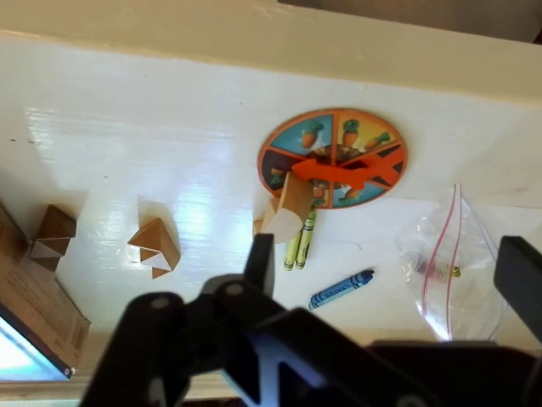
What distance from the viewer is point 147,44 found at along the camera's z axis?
8.06 inches

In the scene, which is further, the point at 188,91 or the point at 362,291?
the point at 362,291

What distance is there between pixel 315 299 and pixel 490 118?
0.873 ft

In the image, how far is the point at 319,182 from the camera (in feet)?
0.911

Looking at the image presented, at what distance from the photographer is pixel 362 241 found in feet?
1.141

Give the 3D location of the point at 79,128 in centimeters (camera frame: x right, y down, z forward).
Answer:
(-10.7, -4.2, 24.3)

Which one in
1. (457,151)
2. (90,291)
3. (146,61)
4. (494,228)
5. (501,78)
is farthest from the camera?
(90,291)

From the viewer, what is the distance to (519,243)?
0.457ft

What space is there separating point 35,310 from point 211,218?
168 mm

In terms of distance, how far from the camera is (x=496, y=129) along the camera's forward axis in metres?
0.240

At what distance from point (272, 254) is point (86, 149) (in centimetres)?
16.4

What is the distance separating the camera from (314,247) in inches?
14.01

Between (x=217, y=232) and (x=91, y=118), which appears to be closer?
(x=91, y=118)

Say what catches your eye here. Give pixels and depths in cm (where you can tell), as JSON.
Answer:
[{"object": "clear zip bag", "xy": [472, 308]}, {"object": "round spinner disc", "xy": [358, 130], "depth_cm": 23.9}, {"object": "block", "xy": [300, 198], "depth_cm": 26.9}, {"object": "blue crayon", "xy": [341, 289], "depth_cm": 41.3}]

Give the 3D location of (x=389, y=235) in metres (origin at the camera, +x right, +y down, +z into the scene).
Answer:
(0.100, 0.027, 0.341)

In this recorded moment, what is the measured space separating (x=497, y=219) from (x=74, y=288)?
1.271 ft

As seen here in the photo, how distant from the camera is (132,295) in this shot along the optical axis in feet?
1.413

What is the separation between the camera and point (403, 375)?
0.073 metres
